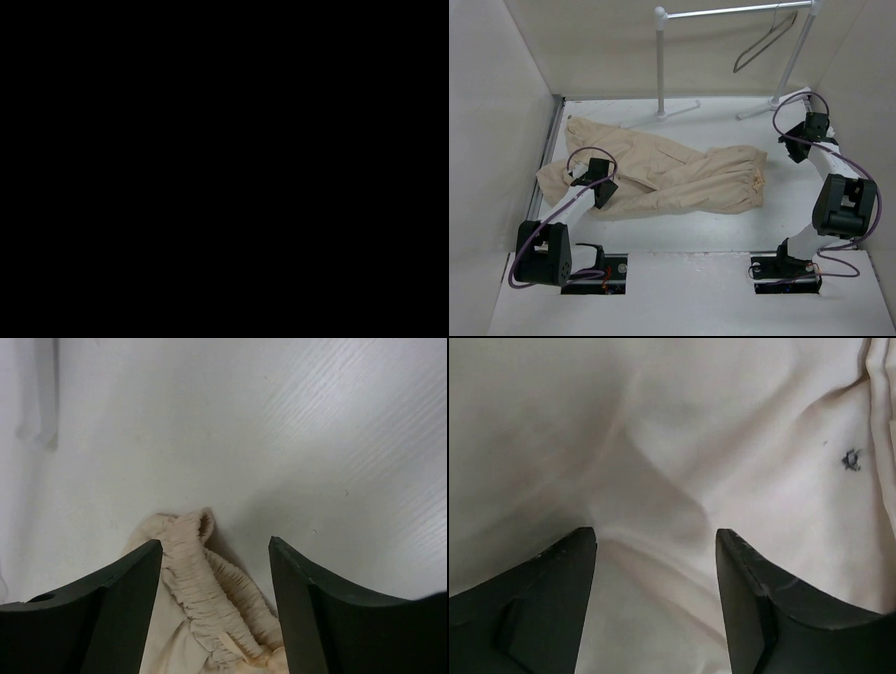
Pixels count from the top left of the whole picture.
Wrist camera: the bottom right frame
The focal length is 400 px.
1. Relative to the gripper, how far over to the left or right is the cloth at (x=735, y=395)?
right: 2.8 centimetres
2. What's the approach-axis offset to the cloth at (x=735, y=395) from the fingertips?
3.9 centimetres
